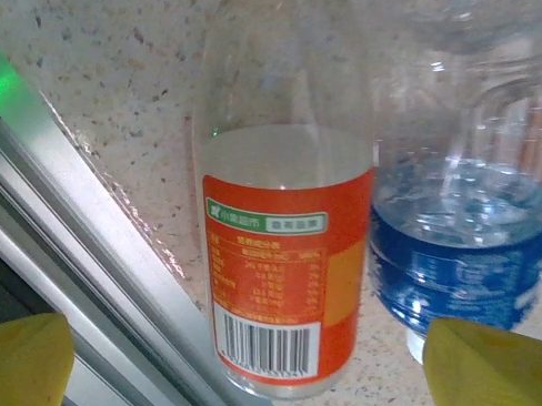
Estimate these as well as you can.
**Question:** How far off is the orange-labelled bottle at (285,246) from the surface at (141,69)?
(a) 0.078 meters
(b) 0.267 meters
(c) 0.177 meters
(d) 0.117 meters
**Answer:** a

**Question:** how far is the aluminium rail at (53,191) from the surface at (498,324) in real life
(a) 0.377 meters
(b) 0.797 meters
(c) 1.686 meters
(d) 0.178 meters
**Answer:** d

**Question:** please estimate depth for the aluminium rail at (53,191)
(a) 0.176 meters
(b) 0.077 meters
(c) 0.266 meters
(d) 0.117 meters
**Answer:** a

**Question:** The surface at (88,304) and the surface at (278,75): which is further from the camera?
(a) the surface at (278,75)
(b) the surface at (88,304)
**Answer:** b

**Question:** From the surface at (244,84), how far is the surface at (232,32) (metres)?
**Answer:** 0.018 meters.

**Question:** Give me the depth of the surface at (400,257).
(a) 0.322 meters
(b) 0.158 meters
**Answer:** b

